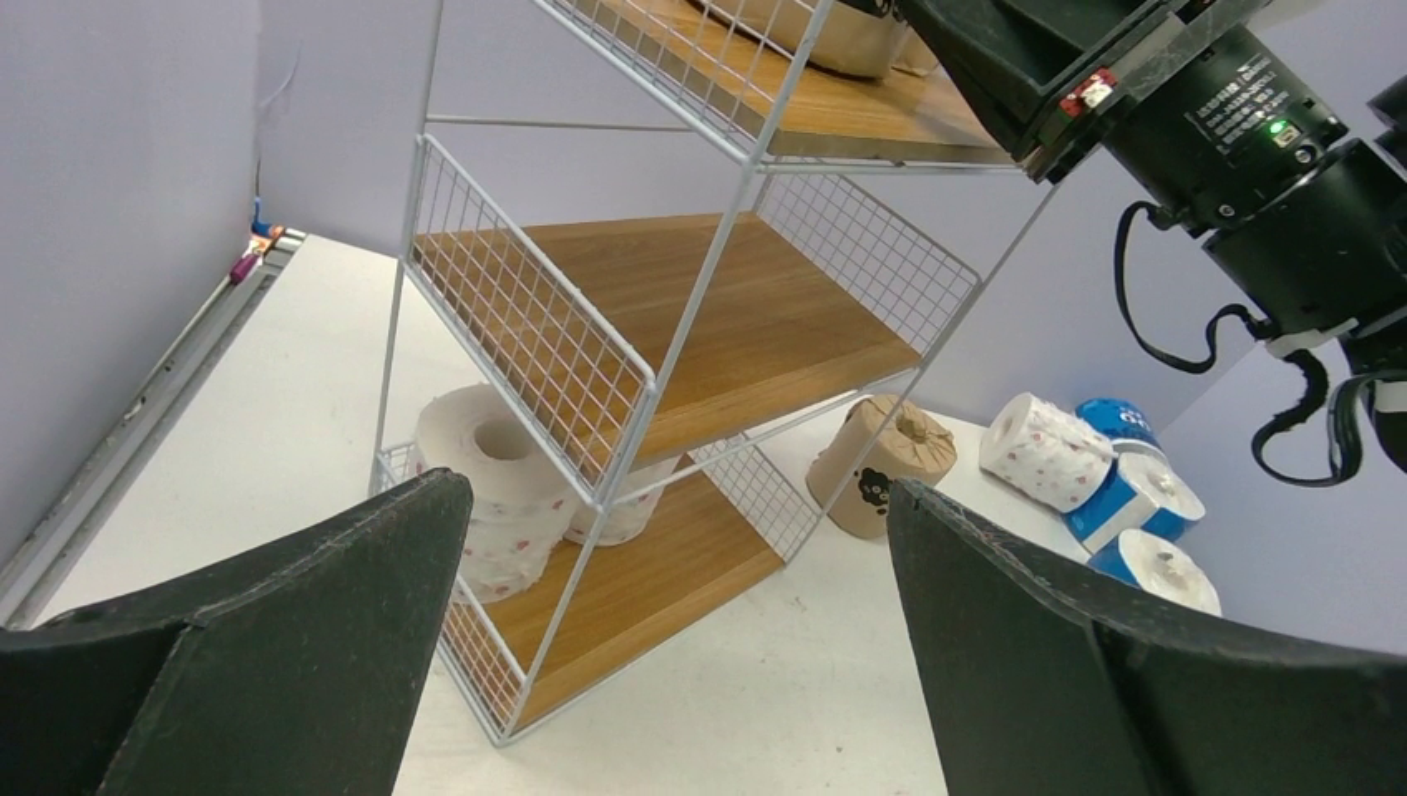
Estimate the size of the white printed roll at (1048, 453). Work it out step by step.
Actual size: about 14.2 cm
Edges: (994, 421), (1099, 484)
Apparent size = sqrt((1099 - 994)^2 + (484 - 421)^2) = 122 px
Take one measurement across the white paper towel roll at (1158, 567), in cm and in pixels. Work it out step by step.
Actual size: about 11.4 cm
Edges: (1109, 545), (1216, 593)
Apparent size = sqrt((1216 - 1109)^2 + (593 - 545)^2) = 117 px
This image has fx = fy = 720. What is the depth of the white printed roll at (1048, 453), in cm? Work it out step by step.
Distance from the camera = focal length * actual size / apparent size = 720 * 14.2 / 122 = 83.8 cm
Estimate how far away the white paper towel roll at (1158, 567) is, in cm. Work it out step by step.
Distance from the camera = focal length * actual size / apparent size = 720 * 11.4 / 117 = 70.2 cm
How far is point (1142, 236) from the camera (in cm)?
83.0
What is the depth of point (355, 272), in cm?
73.7
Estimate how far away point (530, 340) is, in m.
0.362
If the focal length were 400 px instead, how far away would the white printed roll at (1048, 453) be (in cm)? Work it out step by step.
Distance from the camera = focal length * actual size / apparent size = 400 * 14.2 / 122 = 46.6 cm
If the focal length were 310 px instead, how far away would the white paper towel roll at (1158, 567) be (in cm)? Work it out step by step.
Distance from the camera = focal length * actual size / apparent size = 310 * 11.4 / 117 = 30.2 cm
